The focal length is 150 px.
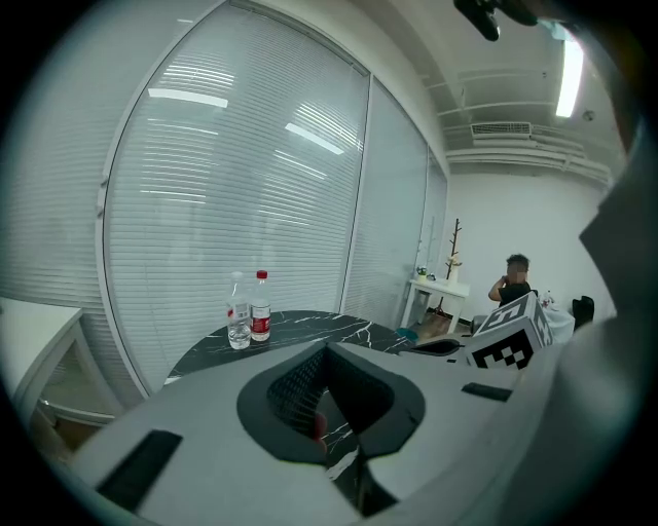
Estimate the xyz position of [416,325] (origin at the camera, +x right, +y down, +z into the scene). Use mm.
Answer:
(1281, 921, 1988)

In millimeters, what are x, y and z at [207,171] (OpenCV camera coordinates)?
(-417, -313, 404)

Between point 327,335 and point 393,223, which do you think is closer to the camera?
point 327,335

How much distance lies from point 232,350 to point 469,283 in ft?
9.835

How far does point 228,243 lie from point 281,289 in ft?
0.980

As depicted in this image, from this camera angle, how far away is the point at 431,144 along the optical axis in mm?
1400

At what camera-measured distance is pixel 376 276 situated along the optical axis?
1118 mm

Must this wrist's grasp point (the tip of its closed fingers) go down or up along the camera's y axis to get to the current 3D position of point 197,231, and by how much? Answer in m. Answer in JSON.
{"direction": "up", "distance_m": 0.158}

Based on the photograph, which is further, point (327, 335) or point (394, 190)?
point (394, 190)

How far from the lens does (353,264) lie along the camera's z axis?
0.928 m

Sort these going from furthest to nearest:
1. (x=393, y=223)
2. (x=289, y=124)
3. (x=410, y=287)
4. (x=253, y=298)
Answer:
1. (x=410, y=287)
2. (x=393, y=223)
3. (x=289, y=124)
4. (x=253, y=298)

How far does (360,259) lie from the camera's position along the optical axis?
0.955 metres

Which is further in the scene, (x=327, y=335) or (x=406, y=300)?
(x=406, y=300)

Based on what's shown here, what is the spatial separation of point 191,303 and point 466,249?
10.344 ft

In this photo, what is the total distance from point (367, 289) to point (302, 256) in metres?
0.580

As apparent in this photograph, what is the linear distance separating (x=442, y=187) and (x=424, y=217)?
0.966 metres

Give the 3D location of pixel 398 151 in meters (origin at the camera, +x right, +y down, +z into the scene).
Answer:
(0.553, -0.883, 1.018)

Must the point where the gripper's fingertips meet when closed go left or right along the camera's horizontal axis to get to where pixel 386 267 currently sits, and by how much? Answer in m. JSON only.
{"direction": "right", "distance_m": 0.441}

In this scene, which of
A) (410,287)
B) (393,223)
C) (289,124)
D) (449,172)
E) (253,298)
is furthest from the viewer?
(449,172)

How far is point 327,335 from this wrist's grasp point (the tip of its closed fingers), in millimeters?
483

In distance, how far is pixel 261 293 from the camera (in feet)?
1.425

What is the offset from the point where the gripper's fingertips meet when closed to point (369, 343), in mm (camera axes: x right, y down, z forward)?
(141, 245, 408)

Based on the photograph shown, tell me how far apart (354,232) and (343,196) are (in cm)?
20.7

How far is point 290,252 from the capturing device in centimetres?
67.5

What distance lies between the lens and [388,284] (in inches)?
49.30

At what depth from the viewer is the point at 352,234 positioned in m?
0.868

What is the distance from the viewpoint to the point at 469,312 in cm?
194.7
